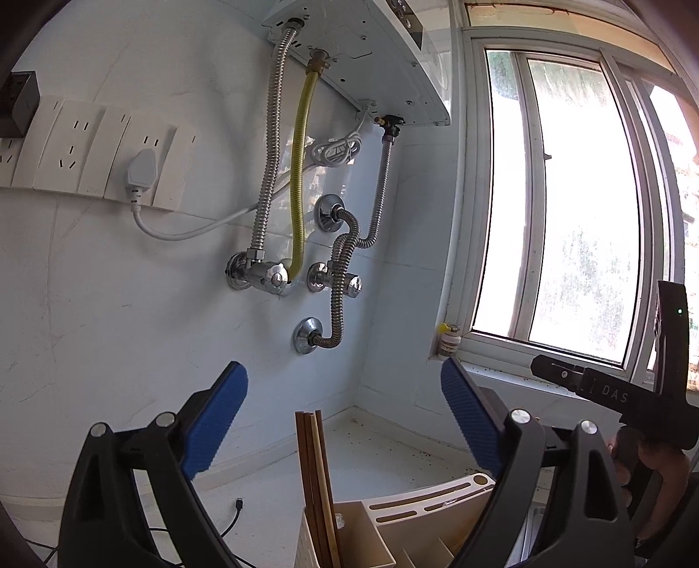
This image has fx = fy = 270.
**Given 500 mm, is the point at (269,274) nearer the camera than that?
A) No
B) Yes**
B) Yes

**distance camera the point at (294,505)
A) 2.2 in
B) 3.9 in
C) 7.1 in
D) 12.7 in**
D) 12.7 in

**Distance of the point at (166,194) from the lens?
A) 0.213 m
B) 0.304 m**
A) 0.213 m

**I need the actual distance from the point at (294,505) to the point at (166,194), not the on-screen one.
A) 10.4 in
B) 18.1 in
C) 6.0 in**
B) 18.1 in

